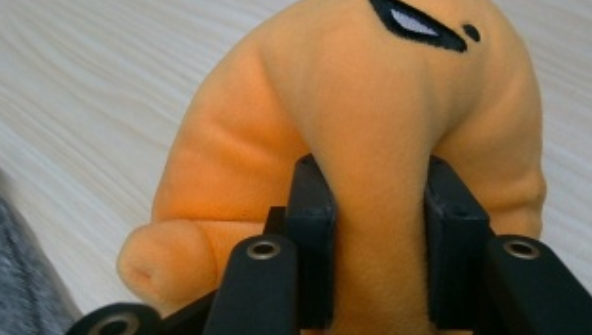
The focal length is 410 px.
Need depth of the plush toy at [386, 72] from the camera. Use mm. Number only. 82
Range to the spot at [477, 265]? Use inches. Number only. 2.9
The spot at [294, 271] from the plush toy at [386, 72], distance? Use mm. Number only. 43
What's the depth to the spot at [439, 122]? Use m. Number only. 0.089
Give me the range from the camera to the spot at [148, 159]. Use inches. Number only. 9.7
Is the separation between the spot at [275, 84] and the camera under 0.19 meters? Yep
